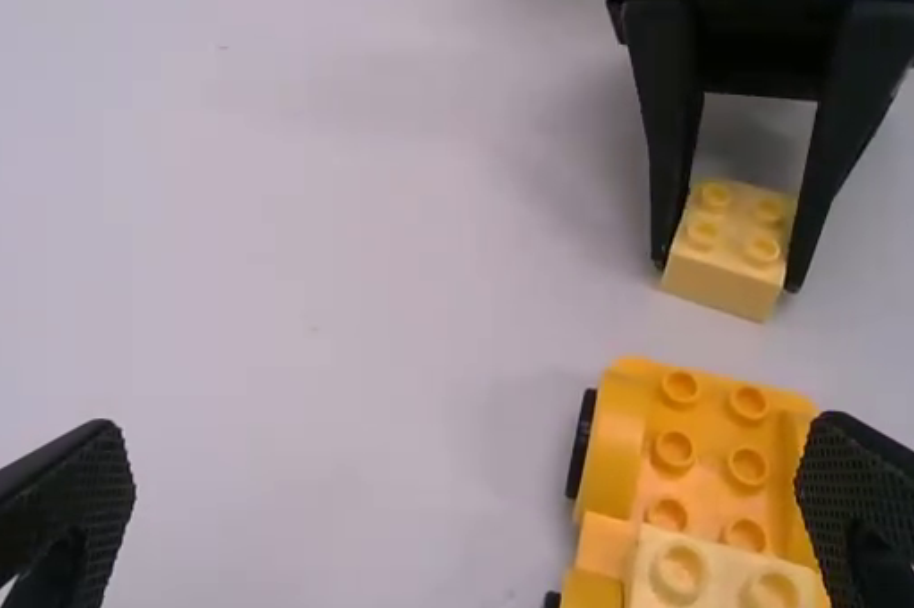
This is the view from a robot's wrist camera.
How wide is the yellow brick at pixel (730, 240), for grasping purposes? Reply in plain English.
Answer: Measured across, the yellow brick at pixel (730, 240) comes to 31 mm.
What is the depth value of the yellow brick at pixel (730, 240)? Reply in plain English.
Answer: Seen from the camera, the yellow brick at pixel (730, 240) lies at a depth of 205 mm.
